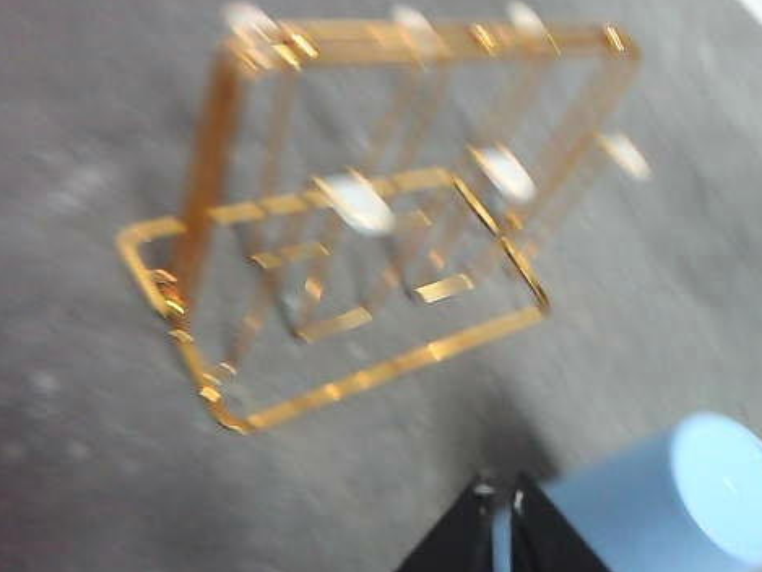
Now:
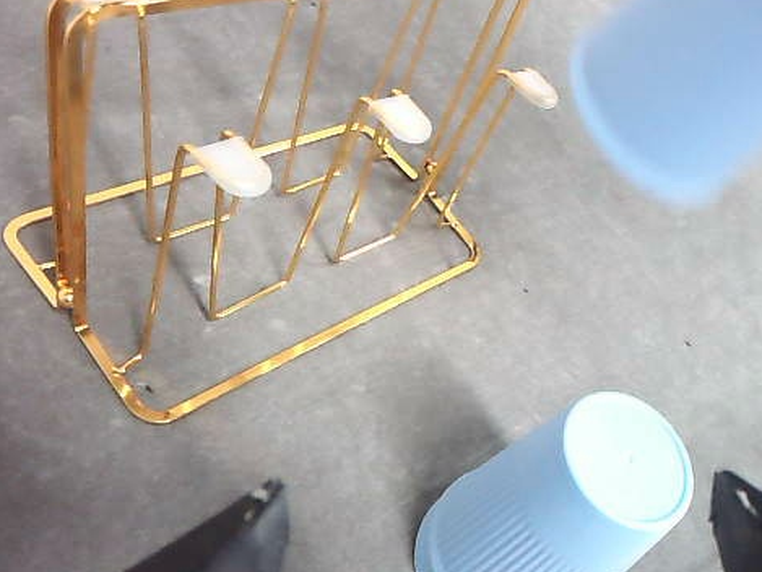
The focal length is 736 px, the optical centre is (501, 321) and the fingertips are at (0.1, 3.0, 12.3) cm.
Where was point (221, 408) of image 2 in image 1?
[297, 424]
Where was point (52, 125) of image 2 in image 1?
[196, 150]
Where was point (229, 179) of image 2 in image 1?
[352, 213]
